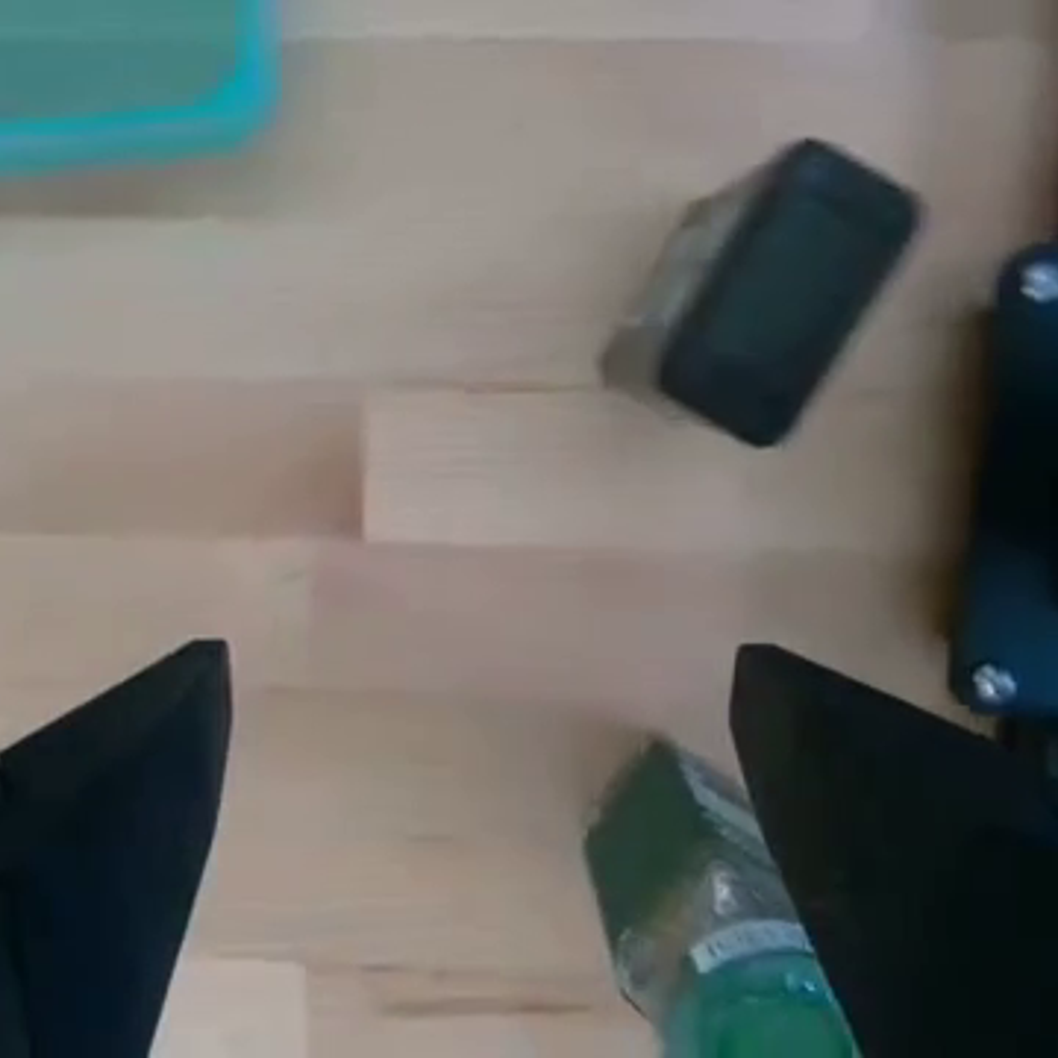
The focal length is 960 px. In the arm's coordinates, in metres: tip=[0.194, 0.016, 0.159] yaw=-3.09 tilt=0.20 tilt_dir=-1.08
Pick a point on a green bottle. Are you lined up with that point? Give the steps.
Green bottle: at (715, 927)
Spot straight below the gripper: (488, 481)
Error right in the picture ~ 0.050 m
Error up in the picture ~ -0.084 m
Picture right, in the arm's axes = (cos(yaw), sin(yaw)) = (cos(-3.09), sin(-3.09)) = (-0.999, -0.052)
Picture up, in the arm's axes = (-sin(yaw), cos(yaw)) = (0.052, -0.999)
Move = error right * picture right + error up * picture up = 0.050 * (-0.999, -0.052) + (-0.084) * (0.052, -0.999) = (-0.054, 0.081) m
Target = tip + move = (0.194, 0.016) + (-0.054, 0.081) = (0.140, 0.097) m
Length of the move = sqrt((-0.054)**2 + 0.081**2) = 0.097 m
Lined up (within 0.02 m)? 0.097 >= 0.02, so no
